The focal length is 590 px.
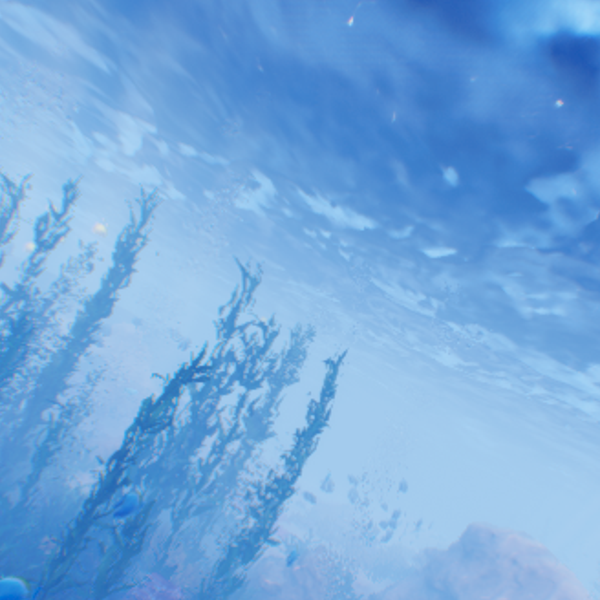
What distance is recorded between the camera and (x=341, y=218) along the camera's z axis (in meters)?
21.7

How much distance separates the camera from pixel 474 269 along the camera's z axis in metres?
19.3

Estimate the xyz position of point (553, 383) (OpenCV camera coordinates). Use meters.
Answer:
(12.41, 4.07, 26.83)

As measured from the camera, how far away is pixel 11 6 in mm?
20239

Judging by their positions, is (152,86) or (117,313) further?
(117,313)

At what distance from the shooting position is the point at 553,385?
2713 centimetres

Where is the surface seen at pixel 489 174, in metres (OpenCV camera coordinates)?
(4.52, -2.90, 13.59)

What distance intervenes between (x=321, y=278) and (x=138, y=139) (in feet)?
36.6

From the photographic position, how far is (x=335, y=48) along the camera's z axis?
12.6m

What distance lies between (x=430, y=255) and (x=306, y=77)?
819cm

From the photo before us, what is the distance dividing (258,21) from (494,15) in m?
5.69

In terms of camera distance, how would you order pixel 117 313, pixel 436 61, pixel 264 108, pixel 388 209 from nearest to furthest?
pixel 436 61 → pixel 264 108 → pixel 388 209 → pixel 117 313

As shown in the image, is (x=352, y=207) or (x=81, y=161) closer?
(x=352, y=207)

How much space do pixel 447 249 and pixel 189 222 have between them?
20.6 m

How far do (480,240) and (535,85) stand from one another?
23.6 ft

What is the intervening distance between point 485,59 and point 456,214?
6376 mm

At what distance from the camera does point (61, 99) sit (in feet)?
87.7

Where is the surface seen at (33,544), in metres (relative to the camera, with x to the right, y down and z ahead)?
(-5.43, 5.14, 12.59)

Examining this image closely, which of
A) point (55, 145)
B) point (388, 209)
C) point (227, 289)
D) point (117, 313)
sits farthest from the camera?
point (227, 289)

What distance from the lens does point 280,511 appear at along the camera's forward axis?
33.6 metres

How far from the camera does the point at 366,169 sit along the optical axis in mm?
16892

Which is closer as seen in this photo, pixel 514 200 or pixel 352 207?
pixel 514 200

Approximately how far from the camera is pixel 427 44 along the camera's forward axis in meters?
10.9
